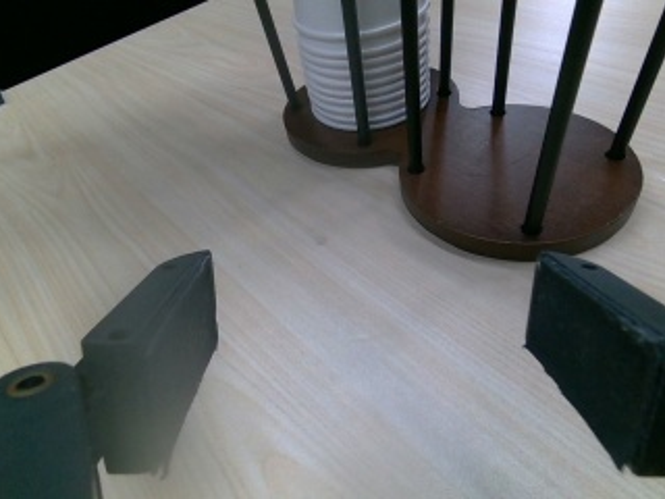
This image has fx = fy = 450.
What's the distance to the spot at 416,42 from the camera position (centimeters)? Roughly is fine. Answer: 18
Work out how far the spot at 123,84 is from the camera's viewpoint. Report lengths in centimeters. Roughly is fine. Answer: 39
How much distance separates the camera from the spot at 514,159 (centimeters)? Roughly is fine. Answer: 22
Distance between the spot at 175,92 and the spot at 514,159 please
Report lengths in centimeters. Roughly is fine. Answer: 27
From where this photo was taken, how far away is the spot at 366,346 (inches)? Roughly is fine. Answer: 7
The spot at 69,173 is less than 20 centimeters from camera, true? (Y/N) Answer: N
